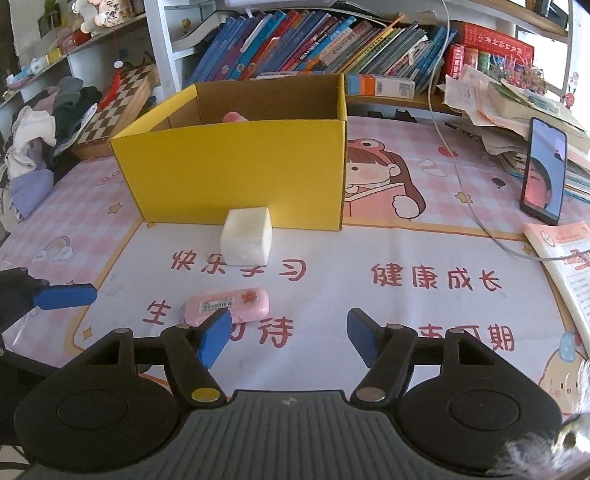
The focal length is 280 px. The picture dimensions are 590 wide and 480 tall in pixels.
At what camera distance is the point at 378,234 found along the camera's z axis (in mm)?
278

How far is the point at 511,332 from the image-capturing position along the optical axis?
0.600 feet

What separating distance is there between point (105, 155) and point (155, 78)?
0.241 meters

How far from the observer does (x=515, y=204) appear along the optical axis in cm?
30.5

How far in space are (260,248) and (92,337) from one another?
0.186 m

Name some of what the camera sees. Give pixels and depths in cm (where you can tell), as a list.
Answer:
- phone (545,173)
- pink flat gadget (231,305)
- yellow cardboard box (237,173): 24.7 cm
- cable (463,192)
- booklet (571,260)
- bookshelf (316,42): 49.8 cm

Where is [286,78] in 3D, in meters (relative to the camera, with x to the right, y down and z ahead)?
(-0.011, -0.236, 0.361)

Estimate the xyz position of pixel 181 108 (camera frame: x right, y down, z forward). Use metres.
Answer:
(-0.165, -0.194, 0.355)

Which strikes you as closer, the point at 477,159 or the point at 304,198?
the point at 304,198

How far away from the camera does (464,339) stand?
7.6cm

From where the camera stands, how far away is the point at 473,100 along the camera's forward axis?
14.77 inches

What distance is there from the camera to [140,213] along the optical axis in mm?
307

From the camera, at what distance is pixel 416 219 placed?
29.1 centimetres

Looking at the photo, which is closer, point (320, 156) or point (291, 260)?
point (320, 156)

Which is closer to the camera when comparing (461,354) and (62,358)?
(461,354)

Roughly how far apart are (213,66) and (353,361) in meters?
0.683

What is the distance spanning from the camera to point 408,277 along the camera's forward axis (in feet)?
0.777

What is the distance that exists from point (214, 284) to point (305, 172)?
0.421 ft
